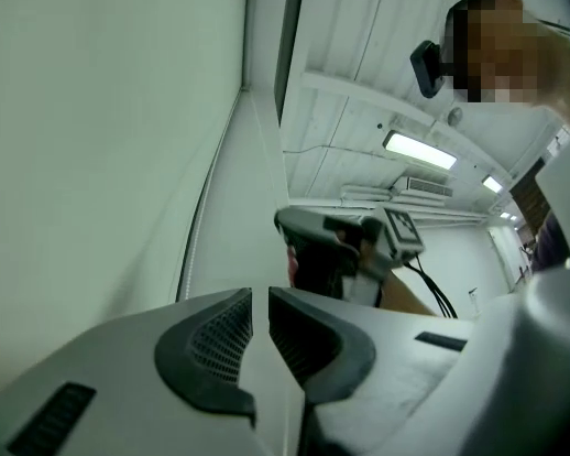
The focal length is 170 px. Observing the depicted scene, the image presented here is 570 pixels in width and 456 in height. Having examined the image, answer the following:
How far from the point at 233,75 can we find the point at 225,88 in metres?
0.205

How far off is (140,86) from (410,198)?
116.72 inches

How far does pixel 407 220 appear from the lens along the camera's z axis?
8.29 inches

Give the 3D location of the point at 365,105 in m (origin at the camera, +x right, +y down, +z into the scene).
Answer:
(0.822, -1.157, 1.294)

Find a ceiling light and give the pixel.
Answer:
(419, 150)

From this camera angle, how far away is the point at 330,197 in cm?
249.5

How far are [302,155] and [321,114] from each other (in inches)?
20.97

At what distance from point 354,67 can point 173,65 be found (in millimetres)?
1583

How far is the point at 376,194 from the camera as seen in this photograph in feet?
7.401

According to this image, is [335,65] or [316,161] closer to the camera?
[335,65]

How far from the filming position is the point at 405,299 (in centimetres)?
19.1

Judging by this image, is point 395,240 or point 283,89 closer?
point 395,240

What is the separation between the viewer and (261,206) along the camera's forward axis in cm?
42.2

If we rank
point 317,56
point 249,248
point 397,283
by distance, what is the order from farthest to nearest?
point 317,56, point 249,248, point 397,283

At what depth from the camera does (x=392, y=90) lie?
3.747 feet

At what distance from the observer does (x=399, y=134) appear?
4.081ft

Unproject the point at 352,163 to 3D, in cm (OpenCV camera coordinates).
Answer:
(86.7, -79.0, 194.1)

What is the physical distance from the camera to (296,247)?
22.4cm
